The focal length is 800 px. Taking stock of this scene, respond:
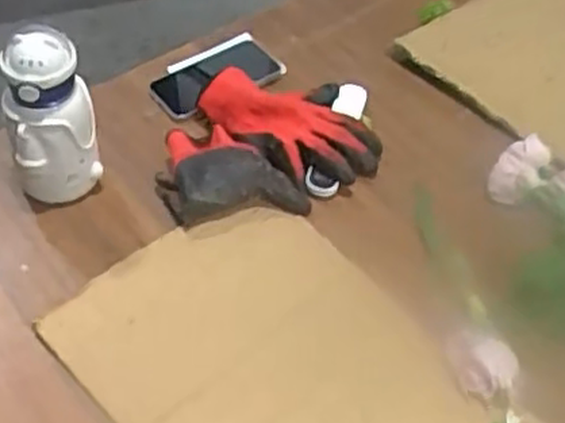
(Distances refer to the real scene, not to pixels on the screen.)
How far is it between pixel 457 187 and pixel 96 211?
0.381 m

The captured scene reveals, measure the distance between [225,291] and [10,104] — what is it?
0.883 ft

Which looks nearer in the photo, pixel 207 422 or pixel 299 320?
pixel 207 422

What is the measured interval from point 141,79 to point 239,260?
0.284 metres

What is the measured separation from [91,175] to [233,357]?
0.823ft

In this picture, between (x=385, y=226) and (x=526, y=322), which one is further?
(x=385, y=226)

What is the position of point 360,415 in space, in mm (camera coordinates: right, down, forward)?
(64, 171, 673)

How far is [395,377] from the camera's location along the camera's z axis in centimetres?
69.8

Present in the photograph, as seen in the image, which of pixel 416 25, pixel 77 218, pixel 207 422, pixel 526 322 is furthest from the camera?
pixel 416 25

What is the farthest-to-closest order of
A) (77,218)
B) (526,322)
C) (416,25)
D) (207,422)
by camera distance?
1. (416,25)
2. (77,218)
3. (526,322)
4. (207,422)

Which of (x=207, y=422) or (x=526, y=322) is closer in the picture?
(x=207, y=422)

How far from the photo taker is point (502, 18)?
1.027 meters

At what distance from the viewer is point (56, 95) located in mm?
743

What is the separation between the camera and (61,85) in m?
0.744

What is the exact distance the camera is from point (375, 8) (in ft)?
3.438

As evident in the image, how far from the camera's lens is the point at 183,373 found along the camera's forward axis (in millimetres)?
701

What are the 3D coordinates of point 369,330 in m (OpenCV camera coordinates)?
(0.078, 0.109, 0.737)

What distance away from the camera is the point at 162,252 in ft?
2.629

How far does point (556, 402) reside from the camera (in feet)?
2.267

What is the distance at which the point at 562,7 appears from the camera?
1.031 m

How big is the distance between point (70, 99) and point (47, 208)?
14.2 centimetres

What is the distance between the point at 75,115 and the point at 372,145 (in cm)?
31.9

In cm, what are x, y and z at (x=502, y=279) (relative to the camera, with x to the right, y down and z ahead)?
(20.3, 6.4, 77.2)
